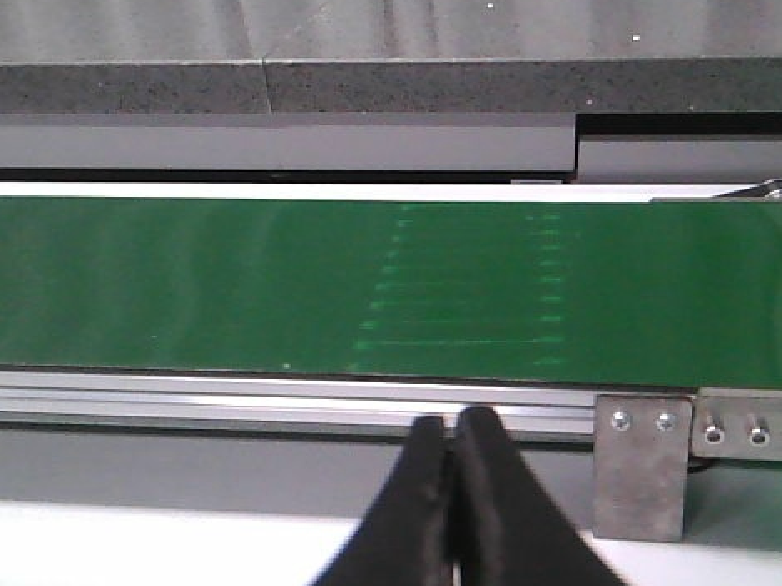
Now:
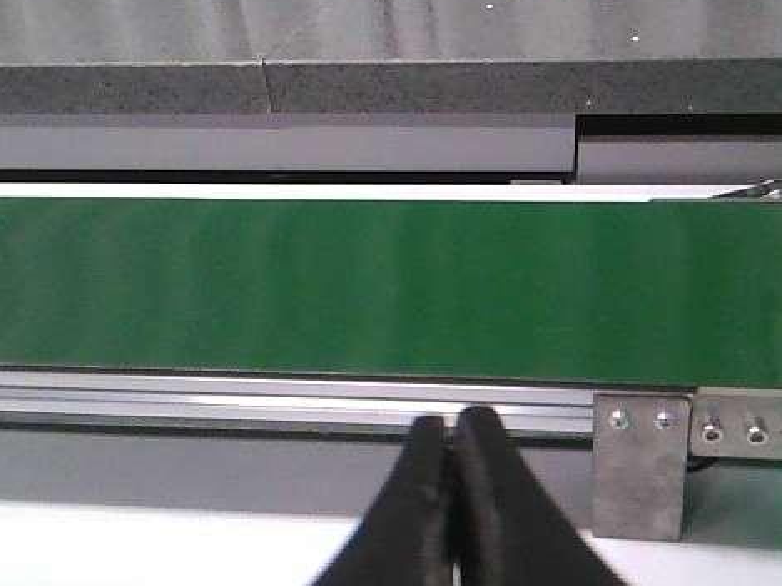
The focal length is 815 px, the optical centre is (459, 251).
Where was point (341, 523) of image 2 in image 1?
[342, 524]
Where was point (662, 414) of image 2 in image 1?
[664, 415]
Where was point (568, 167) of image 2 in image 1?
[569, 167]
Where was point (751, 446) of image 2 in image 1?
[753, 447]
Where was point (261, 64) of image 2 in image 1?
[261, 63]
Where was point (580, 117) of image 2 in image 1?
[581, 116]
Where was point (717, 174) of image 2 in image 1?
[720, 173]
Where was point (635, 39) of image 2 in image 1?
[636, 38]
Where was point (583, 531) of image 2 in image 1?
[584, 532]
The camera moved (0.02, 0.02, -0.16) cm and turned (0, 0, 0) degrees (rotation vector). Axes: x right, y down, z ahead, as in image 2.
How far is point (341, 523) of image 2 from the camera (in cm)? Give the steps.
In image 1: (342, 524)
Lens distortion: small
Corrected for the turn = (342, 524) rotated by (0, 0, 0) degrees = (342, 524)
Parallax in x = 342 - 341 = 1 px, too small to triangulate
Depth ≈ 33.5 cm
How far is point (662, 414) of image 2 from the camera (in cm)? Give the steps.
In image 1: (664, 415)
Lens distortion: small
Corrected for the turn = (664, 415) rotated by (0, 0, 0) degrees = (664, 415)
Parallax in x = 664 - 662 = 2 px, too small to triangulate
Depth ≈ 28.6 cm
